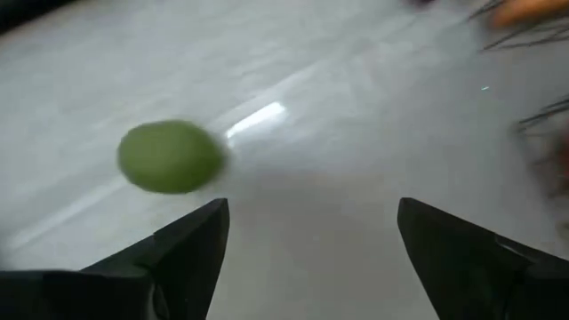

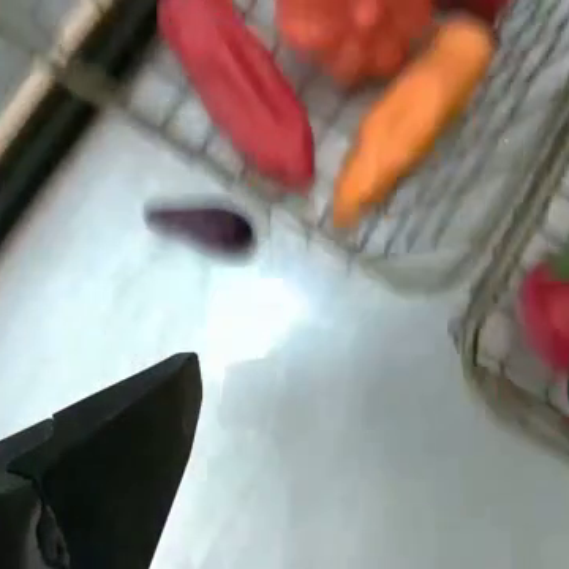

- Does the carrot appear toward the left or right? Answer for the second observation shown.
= right
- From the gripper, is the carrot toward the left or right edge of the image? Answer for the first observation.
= right
